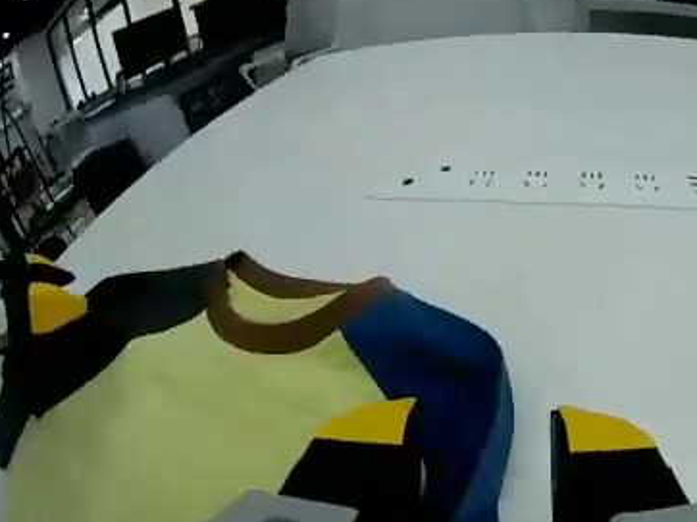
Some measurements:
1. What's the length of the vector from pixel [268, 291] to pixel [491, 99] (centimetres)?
33.5 centimetres
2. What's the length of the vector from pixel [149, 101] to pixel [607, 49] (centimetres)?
207.2 centimetres
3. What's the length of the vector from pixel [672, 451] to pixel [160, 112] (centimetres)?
223.9 centimetres
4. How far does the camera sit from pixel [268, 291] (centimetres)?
26.5 centimetres
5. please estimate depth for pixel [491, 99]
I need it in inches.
16.5 inches
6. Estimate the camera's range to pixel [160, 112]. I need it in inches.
73.3 inches
